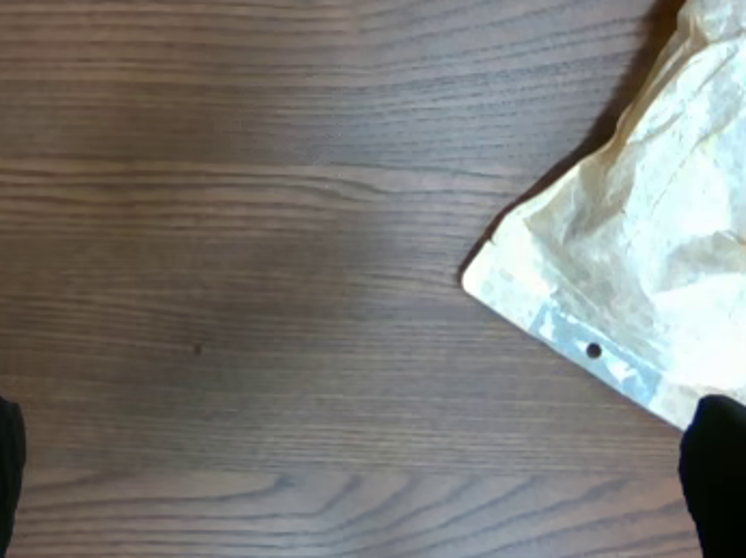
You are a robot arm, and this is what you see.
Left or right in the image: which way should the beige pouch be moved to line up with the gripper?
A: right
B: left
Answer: B
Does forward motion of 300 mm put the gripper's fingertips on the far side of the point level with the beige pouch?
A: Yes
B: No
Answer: A
